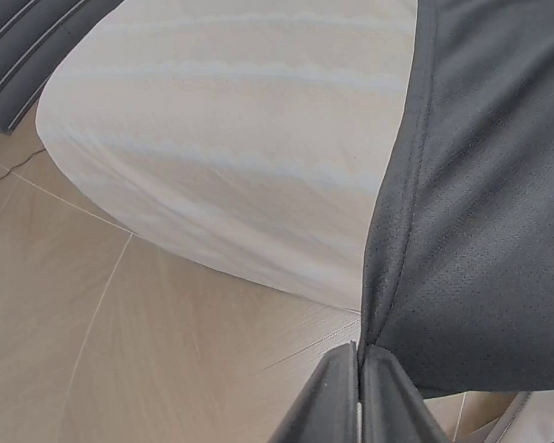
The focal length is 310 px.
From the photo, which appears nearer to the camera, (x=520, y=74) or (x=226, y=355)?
(x=520, y=74)

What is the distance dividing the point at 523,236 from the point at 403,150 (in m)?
0.077

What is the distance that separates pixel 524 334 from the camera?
103 millimetres

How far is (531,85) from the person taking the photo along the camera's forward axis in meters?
0.145

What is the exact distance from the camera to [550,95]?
13.9 cm

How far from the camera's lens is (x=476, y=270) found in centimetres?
11.8

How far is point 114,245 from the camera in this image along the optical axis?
2.564 feet

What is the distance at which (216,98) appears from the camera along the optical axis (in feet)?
0.764

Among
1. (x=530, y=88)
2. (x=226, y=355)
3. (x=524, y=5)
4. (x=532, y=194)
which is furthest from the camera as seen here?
(x=226, y=355)

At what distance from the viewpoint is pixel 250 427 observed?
510 millimetres

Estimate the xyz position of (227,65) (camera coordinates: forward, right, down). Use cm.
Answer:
(24.2, -4.6, -12.7)

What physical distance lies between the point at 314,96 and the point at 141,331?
25.43 inches

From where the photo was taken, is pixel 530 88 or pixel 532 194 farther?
pixel 530 88

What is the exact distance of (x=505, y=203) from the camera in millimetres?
123

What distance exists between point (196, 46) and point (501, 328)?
32.0cm

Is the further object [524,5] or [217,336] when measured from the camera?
[217,336]

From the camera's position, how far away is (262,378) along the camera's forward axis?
541 mm

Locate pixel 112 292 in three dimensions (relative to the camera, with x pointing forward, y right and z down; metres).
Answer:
(0.725, -0.402, 0.171)

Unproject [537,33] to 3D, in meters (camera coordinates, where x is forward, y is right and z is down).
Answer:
(0.161, 0.203, -0.154)

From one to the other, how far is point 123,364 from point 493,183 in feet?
2.485

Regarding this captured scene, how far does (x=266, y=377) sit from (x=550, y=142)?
1.834 ft

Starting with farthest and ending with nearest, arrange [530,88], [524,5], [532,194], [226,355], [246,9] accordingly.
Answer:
[226,355], [246,9], [524,5], [530,88], [532,194]

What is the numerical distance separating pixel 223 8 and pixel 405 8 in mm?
194
